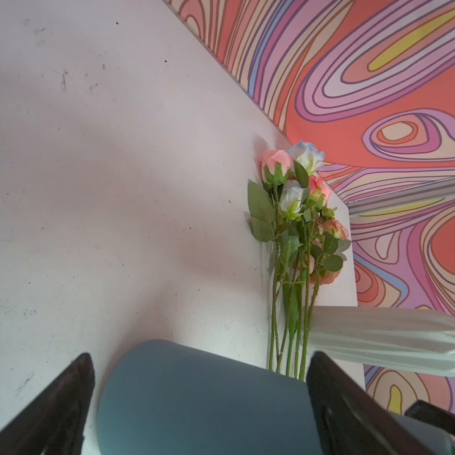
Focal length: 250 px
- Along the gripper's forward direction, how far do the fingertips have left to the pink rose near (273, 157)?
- ~37.8 cm
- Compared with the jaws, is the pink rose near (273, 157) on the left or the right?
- right
